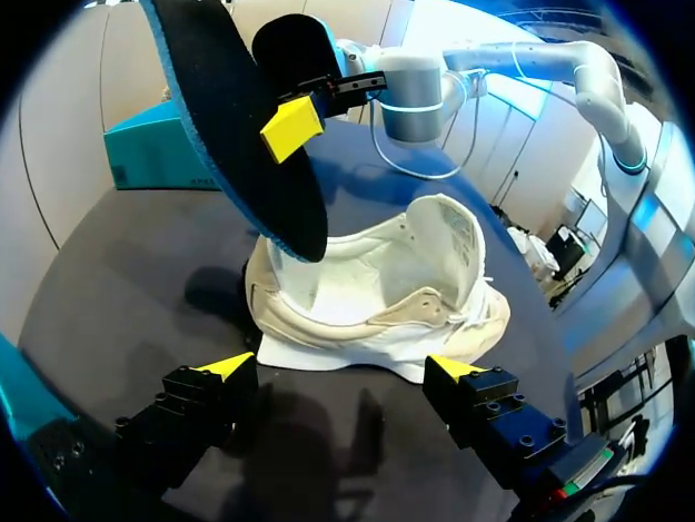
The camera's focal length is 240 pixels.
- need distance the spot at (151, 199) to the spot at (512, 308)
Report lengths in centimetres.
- About 65.6 centimetres.
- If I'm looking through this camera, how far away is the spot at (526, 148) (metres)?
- About 1.646 metres.
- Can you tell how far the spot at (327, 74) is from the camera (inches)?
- About 5.7 inches.
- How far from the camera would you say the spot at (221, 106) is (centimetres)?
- About 6.8 centimetres.
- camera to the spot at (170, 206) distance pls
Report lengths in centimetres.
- About 30.6 centimetres.
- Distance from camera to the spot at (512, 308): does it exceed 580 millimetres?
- No.
